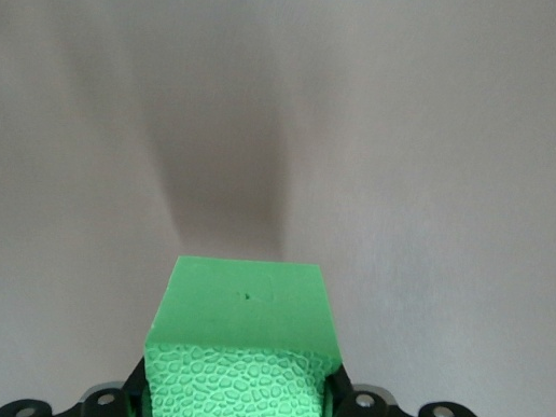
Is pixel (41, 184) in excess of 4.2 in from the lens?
Yep
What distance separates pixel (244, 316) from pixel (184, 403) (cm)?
3.2 cm
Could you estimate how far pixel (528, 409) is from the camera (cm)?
27.2 cm
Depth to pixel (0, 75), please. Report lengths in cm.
23.8 cm
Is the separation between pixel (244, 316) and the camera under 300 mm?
Yep
